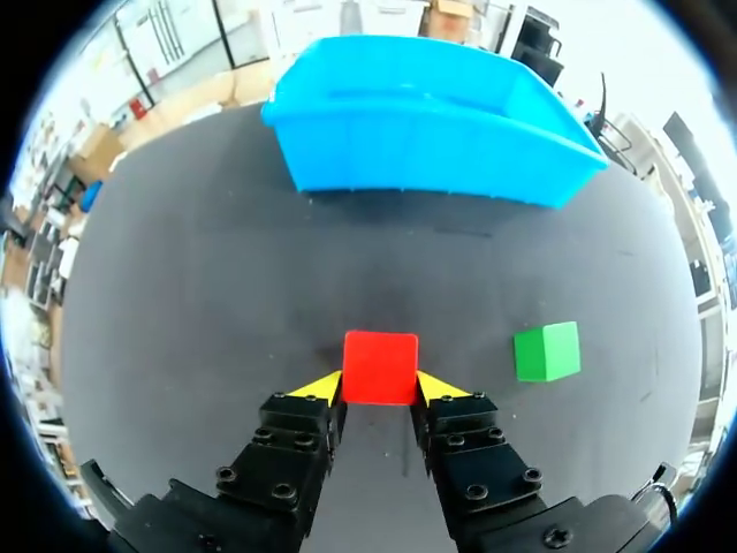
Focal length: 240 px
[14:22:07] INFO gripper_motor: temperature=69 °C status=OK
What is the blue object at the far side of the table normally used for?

Storing or carrying things

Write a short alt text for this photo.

A robot gripper holds a red cube above a dark table with a green block and a blue bin.

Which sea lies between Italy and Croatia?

The Adriatic Sea lies between Italy and Croatia.

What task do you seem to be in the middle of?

I seem to be picking up blocks, perhaps to put them in the bin.

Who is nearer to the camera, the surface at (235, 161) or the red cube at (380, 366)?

That would be the red cube at (380, 366).

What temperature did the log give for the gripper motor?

69 °C

